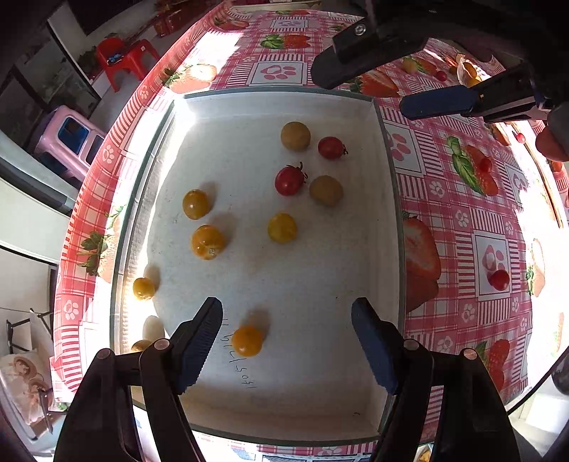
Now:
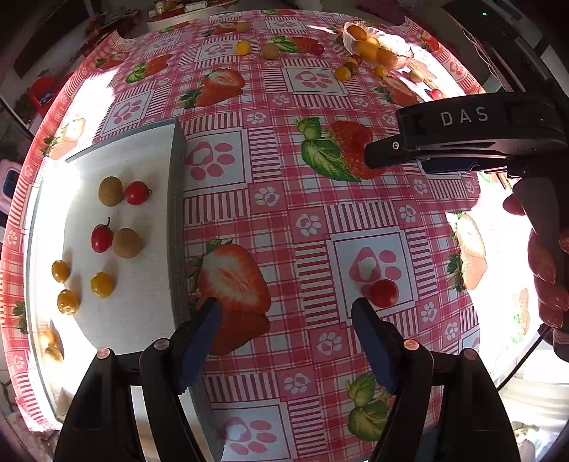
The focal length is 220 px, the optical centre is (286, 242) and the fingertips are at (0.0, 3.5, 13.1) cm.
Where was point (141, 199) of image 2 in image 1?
[336, 156]
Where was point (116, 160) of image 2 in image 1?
[289, 111]
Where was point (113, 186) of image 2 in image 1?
[304, 133]
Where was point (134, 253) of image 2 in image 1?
[334, 204]
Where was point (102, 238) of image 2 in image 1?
[295, 181]
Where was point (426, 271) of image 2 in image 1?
[516, 273]
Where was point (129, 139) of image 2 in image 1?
[311, 96]
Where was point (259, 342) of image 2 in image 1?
[430, 305]
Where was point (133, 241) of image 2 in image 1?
[333, 191]
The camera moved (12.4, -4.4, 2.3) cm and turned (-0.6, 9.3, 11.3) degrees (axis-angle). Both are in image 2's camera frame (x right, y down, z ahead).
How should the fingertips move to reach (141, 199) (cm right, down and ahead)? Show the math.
In image 1: (336, 156)
Lens distortion: too large to triangulate
Estimated depth: about 15.4 cm
Right of the camera: about -12.3 cm
Down from the camera: about -3.7 cm
From the fingertips = (right, down, depth) - fingertips = (-12.3, -3.7, 15.4) - (0.0, 3.5, 13.1) = (-12.3, -7.2, 2.3) cm
Between the fingers? no
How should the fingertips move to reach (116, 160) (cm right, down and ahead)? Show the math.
In image 1: (289, 111)
Lens distortion: too large to triangulate
Estimated depth: about 17.1 cm
Right of the camera: about -18.4 cm
Down from the camera: about -8.9 cm
From the fingertips = (right, down, depth) - fingertips = (-18.4, -8.9, 17.1) - (0.0, 3.5, 13.1) = (-18.4, -12.4, 4.0) cm
Between the fingers? no
